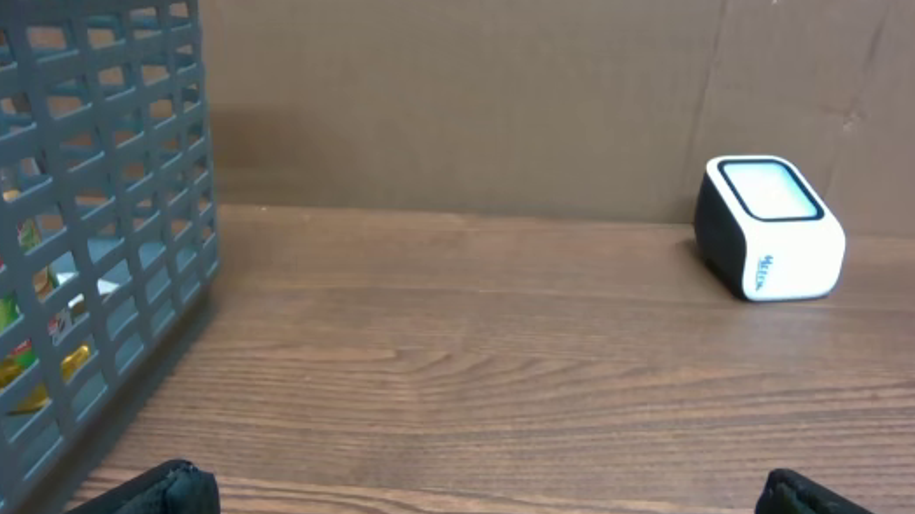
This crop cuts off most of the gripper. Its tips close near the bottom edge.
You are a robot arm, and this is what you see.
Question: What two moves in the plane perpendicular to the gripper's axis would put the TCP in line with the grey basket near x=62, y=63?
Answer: Go 17.5 centimetres to the left and 5.5 centimetres up.

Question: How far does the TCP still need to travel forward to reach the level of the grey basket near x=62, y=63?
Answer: It's 18.2 centimetres.

